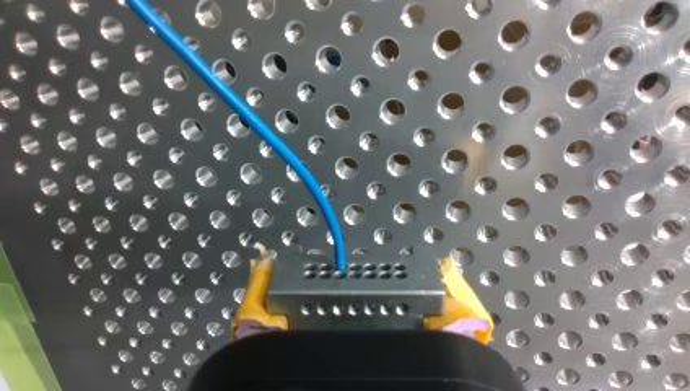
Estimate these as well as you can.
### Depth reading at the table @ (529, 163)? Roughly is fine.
17 cm

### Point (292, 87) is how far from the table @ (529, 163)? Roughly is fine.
9 cm

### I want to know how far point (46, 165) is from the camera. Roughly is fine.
22 cm

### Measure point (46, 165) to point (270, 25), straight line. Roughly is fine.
13 cm

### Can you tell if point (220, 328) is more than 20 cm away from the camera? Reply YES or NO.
YES

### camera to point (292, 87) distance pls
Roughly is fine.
18 cm

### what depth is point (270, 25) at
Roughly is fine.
17 cm

